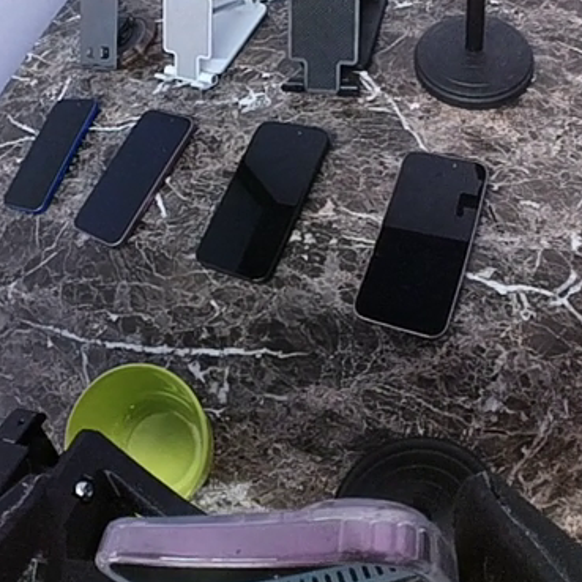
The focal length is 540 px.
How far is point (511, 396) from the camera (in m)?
0.326
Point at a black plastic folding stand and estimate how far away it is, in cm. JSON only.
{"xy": [336, 24], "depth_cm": 45.8}
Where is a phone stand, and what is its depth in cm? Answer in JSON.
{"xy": [205, 32], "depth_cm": 51.3}
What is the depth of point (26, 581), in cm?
7.7
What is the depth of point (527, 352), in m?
0.335
